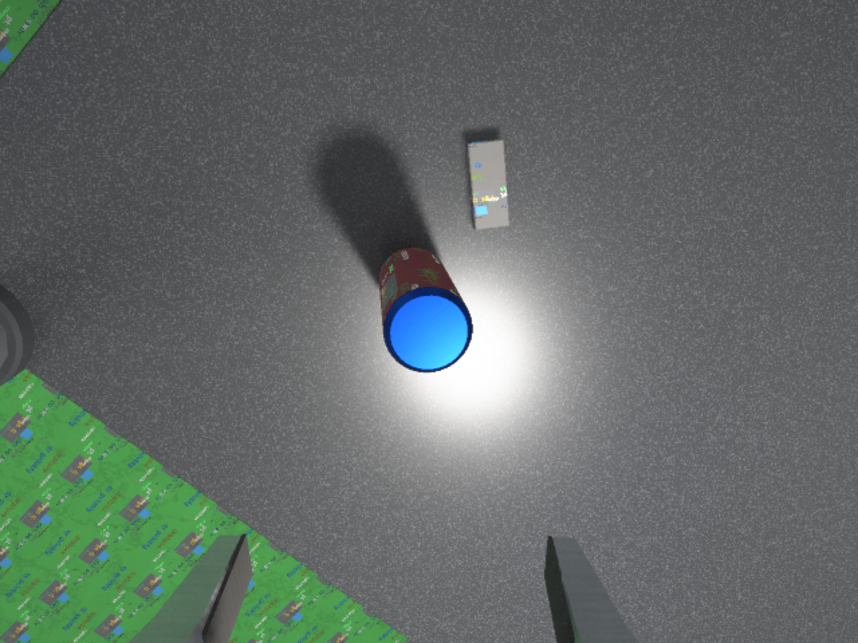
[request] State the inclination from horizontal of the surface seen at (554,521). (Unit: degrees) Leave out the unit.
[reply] 0
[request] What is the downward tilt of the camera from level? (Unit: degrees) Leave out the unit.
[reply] 72
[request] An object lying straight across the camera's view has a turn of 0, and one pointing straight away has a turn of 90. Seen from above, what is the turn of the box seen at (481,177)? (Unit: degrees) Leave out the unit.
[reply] 84
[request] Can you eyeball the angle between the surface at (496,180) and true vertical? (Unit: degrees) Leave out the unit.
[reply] 90
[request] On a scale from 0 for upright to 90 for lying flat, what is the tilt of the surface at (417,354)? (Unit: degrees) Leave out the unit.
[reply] 90
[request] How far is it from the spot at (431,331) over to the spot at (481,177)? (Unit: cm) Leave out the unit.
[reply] 15.2
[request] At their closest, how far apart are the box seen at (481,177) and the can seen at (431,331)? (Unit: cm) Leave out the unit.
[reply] 3.5
